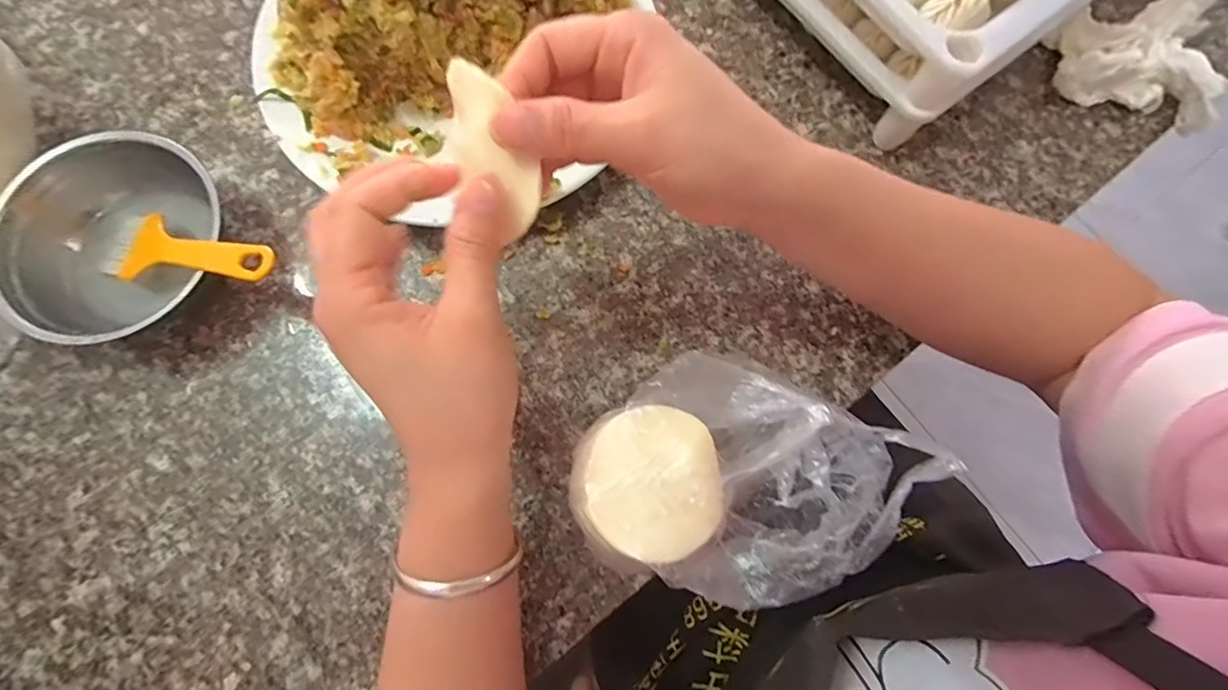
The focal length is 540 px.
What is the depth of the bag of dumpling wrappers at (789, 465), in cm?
27.2
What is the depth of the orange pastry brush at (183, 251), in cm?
29.5
